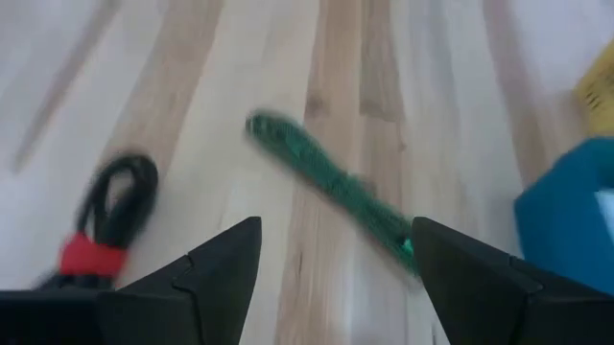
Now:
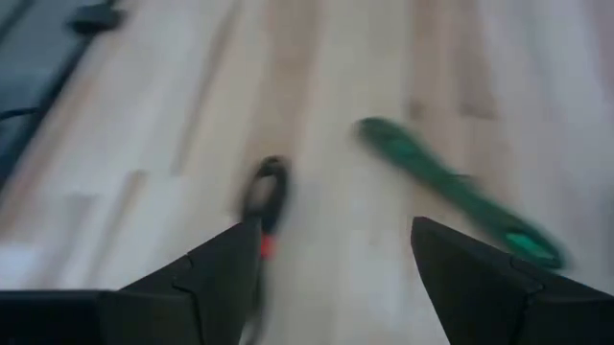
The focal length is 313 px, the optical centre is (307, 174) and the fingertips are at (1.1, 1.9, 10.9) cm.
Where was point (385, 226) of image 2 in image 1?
[268, 232]
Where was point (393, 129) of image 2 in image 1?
[286, 125]
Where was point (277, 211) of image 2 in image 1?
[134, 217]
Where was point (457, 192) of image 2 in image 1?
[348, 194]
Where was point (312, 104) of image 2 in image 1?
[200, 95]
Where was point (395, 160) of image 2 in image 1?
[285, 159]
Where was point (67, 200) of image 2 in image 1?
out of view
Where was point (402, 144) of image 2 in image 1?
[294, 141]
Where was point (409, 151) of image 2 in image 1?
[300, 149]
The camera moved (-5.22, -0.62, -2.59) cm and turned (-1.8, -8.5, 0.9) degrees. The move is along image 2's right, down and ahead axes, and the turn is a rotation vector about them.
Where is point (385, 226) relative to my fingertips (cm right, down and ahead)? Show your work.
In image 1: (268, 232)
Lens distortion: small
Without the rotation = (268, 232) rotated by (1.8, 8.5, -0.9) degrees = (316, 222)
Parallax in x = 316 - 385 = -69 px
Pixels from centre = 316 - 307 = 9 px
Depth = (focal length * move right - pixels from centre * move ahead) / parallax = (313 * (-5.22) - 9 * (-2.59)) / (-69) = (-1633.86 - (-23.31)) / (-69) = -1610.55 / (-69) = 23.3 cm
Right of the camera = (x - centre x) * depth / focal length = (385 - 307) * 23.3 / 313 = 5.8 cm
Down from the camera = (y - centre y) * depth / focal length = (226 - 174) * 23.3 / 313 = 3.9 cm
From the fingertips = (right, down, depth) - fingertips = (5.8, 3.9, 23.3) - (1.1, 1.9, 10.9) = (4.7, 2.0, 12.4) cm
Between the fingers? no
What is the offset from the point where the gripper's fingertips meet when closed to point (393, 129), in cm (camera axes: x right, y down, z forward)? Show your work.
In image 1: (286, 125)
Lens distortion: small
Without the rotation = (286, 125) rotated by (1.8, 8.5, -0.9) degrees = (332, 115)
Parallax in x = 332 - 393 = -61 px
Pixels from centre = 332 - 307 = 25 px
Depth = (focal length * move right - pixels from centre * move ahead) / parallax = (313 * (-5.22) - 25 * (-2.59)) / (-61) = (-1633.86 - (-64.75)) / (-61) = -1569.11 / (-61) = 25.7 cm
Right of the camera = (x - centre x) * depth / focal length = (393 - 307) * 25.7 / 313 = 7.1 cm
Down from the camera = (y - centre y) * depth / focal length = (129 - 174) * 25.7 / 313 = -3.7 cm
From the fingertips = (right, down, depth) - fingertips = (7.1, -3.7, 25.7) - (1.1, 1.9, 10.9) = (6.0, -5.6, 14.8) cm
Between the fingers? no
